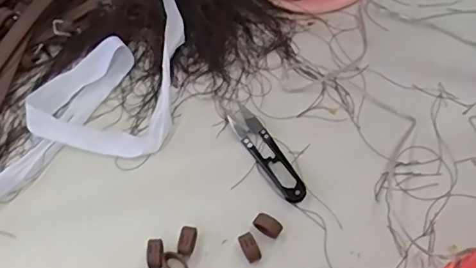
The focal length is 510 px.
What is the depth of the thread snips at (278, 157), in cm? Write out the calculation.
Endpoints: (229, 115), (297, 202)
Actual span ≈ 9.0 cm
Span in pixels = √((297 − 229)² + (202 − 115)²) = 110 px
Distance from the camera = focal length × actual span / span in pixels = 510 × 9.0 / 110 = 41.7 cm
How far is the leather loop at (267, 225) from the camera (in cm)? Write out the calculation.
Endpoints: (255, 217), (279, 233)
Actual span ≈ 2.1 cm
Span in pixels = √((279 − 255)² + (233 − 217)²) = 29 px
Distance from the camera = focal length × actual span / span in pixels = 510 × 2.1 / 29 = 36.9 cm
